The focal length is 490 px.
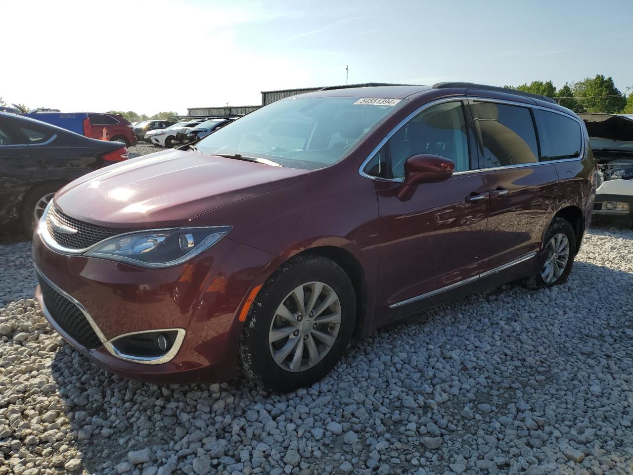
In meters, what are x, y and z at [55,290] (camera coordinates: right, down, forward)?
(-1.36, 0.27, 2.56)

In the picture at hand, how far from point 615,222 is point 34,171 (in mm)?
8773

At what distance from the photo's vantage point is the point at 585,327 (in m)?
4.05

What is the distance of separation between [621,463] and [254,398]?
1.86 metres

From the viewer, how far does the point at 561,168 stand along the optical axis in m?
4.44

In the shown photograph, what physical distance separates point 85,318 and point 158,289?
495 millimetres

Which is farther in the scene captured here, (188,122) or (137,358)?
(188,122)

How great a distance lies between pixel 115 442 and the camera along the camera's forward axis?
2.38 m

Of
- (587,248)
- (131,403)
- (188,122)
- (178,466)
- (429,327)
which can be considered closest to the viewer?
(178,466)

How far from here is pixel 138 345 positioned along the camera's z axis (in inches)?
92.4

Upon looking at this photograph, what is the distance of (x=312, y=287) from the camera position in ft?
8.70

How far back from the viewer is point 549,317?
4.20m

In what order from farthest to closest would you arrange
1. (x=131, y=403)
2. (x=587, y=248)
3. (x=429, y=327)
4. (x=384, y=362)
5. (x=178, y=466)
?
(x=587, y=248) → (x=429, y=327) → (x=384, y=362) → (x=131, y=403) → (x=178, y=466)

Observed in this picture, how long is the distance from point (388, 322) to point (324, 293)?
682mm

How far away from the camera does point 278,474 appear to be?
2193 millimetres

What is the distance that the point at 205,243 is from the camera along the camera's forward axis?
89.7 inches

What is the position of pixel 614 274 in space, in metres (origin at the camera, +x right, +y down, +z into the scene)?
(3.35, 0.41, 5.54)

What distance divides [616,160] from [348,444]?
8124mm

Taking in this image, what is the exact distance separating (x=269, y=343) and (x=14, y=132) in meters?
4.46

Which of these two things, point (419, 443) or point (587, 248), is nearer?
point (419, 443)

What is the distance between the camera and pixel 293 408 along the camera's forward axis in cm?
266

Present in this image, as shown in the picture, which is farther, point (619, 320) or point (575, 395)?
point (619, 320)

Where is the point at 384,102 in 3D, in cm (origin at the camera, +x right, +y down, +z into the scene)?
(46, -92, 334)
